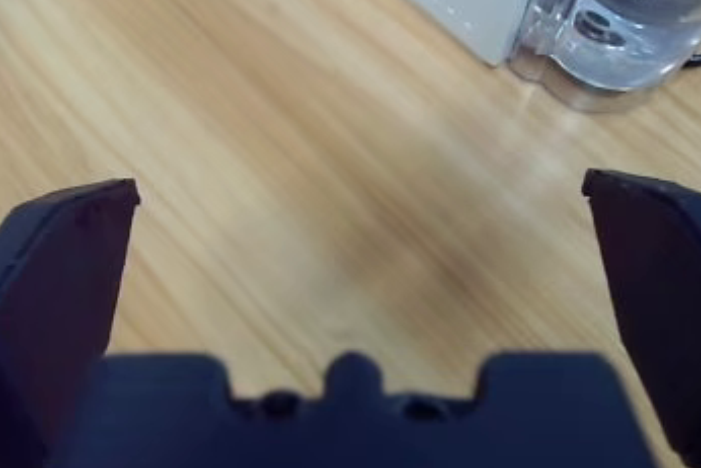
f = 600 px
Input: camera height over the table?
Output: approx. 29 centimeters
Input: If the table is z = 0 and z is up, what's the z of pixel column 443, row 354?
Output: approx. 0 centimeters
